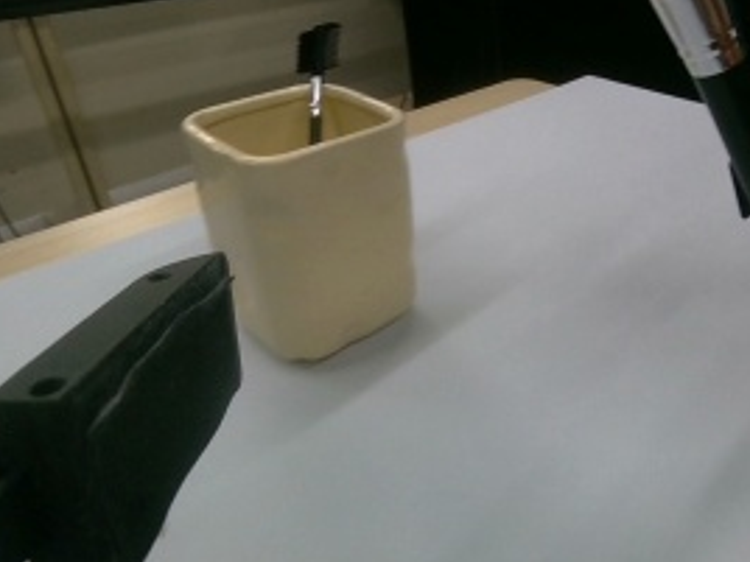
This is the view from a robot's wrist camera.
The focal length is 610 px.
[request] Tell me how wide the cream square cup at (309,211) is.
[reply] Approx. 9.3 centimetres.
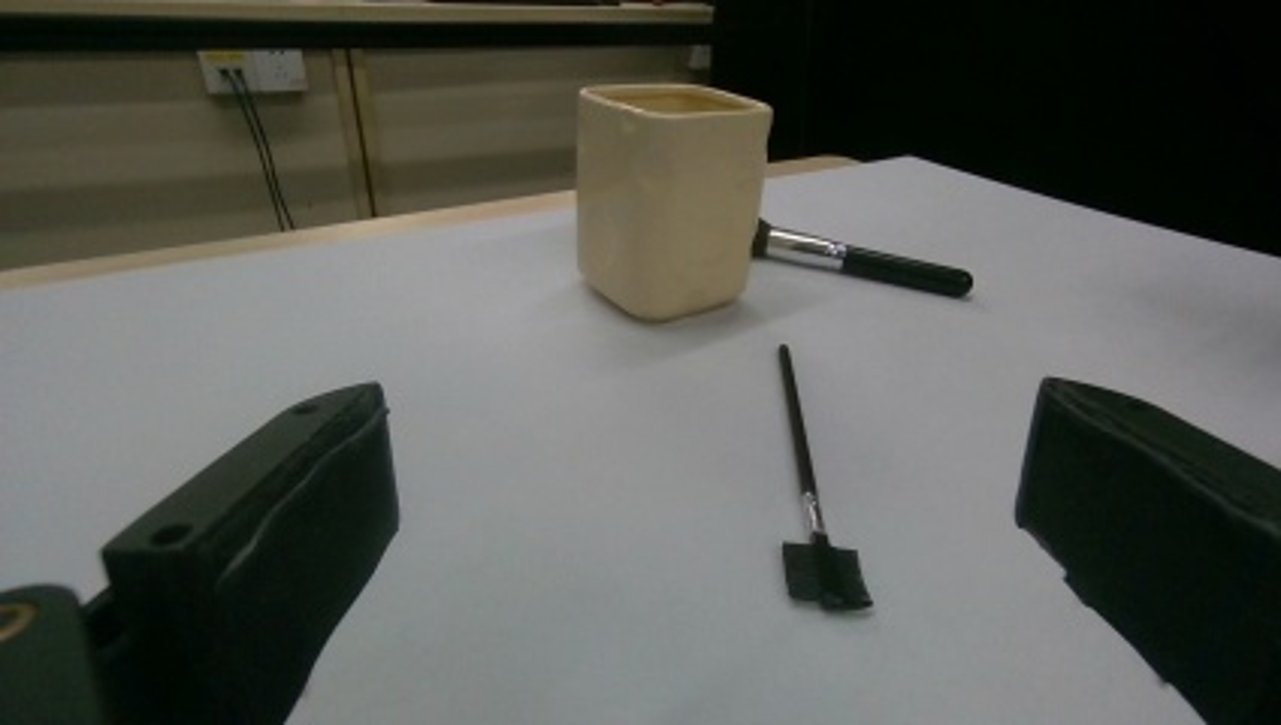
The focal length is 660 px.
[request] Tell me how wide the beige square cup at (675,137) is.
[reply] Approx. 9.6 centimetres.
